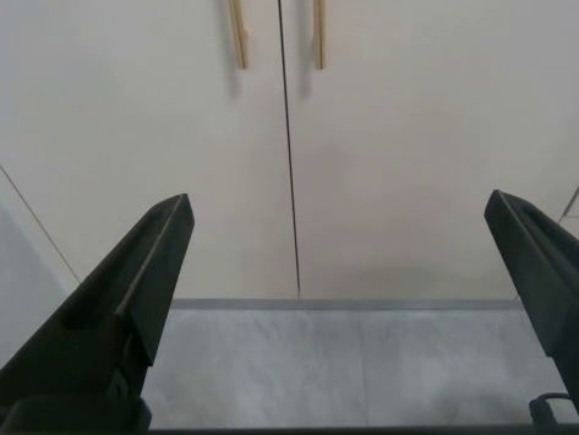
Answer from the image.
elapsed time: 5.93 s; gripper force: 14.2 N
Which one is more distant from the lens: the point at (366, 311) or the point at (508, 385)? the point at (366, 311)
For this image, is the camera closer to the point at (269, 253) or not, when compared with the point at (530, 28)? no
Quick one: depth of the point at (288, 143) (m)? roughly 0.486 m
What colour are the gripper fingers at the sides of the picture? The gripper fingers are black.
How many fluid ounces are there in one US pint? There are 16 US fluid ounces in one US pint.
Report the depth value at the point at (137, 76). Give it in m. roughly 0.438 m
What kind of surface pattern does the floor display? The floor has a mottled, cloudy pattern resembling concrete or stone.
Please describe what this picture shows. The picture shows two dark gripper fingers in front of a pair of pale cabinet doors with vertical handles, standing above a grey floor.
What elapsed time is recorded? The recorded elapsed time is 5.93 s.
